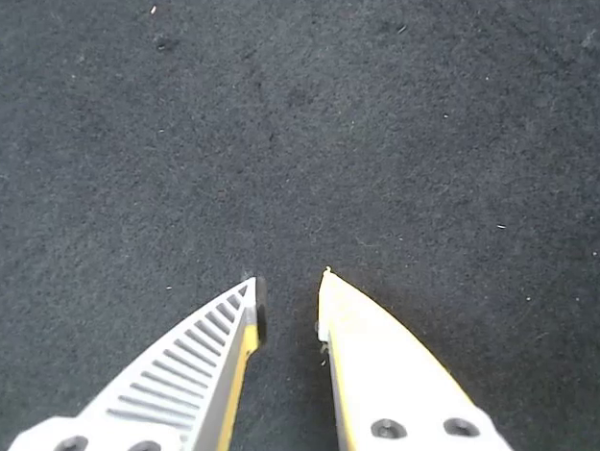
Relative to the camera, the spot at pixel [166, 331] sits at a depth of 15.0 centimeters.
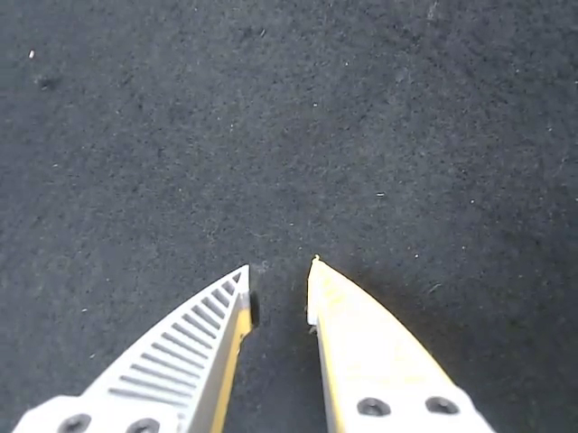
Relative to the camera, the spot at pixel [41, 311] sits at a depth of 15.2 centimeters.
